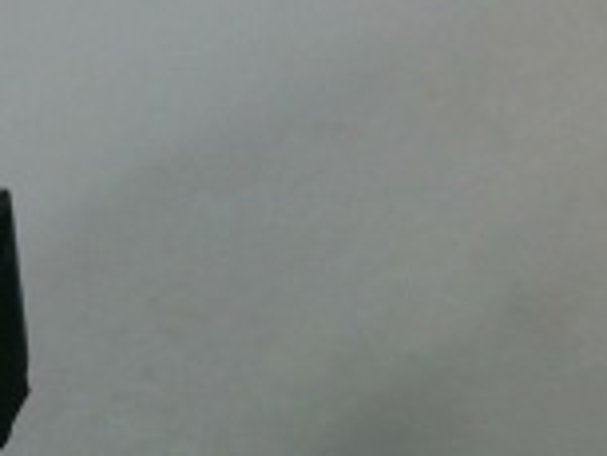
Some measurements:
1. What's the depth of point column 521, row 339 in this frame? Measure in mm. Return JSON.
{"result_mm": 158}
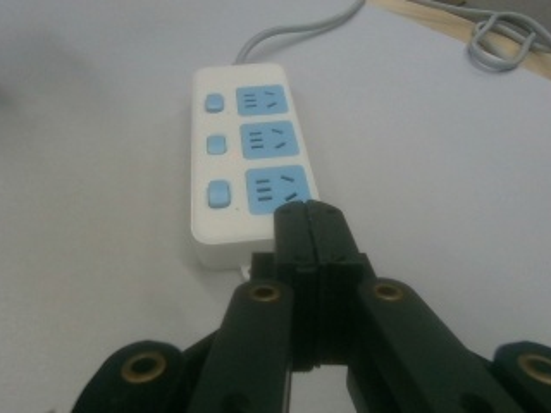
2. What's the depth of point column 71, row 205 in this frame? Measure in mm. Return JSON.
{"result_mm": 240}
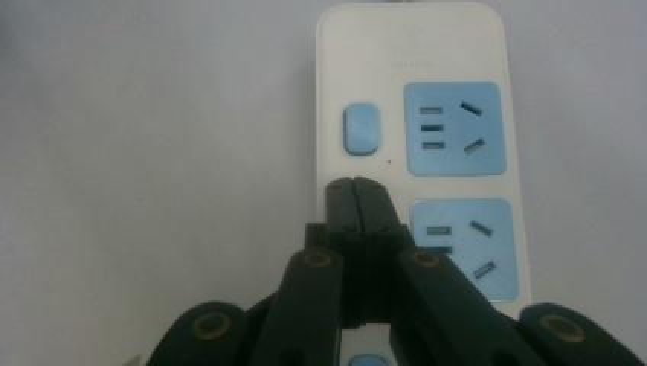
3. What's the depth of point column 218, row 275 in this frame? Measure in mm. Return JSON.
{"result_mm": 140}
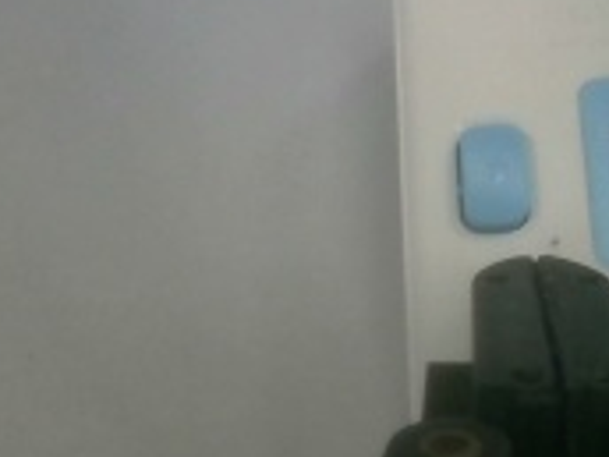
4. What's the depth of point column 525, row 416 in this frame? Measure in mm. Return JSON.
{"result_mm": 72}
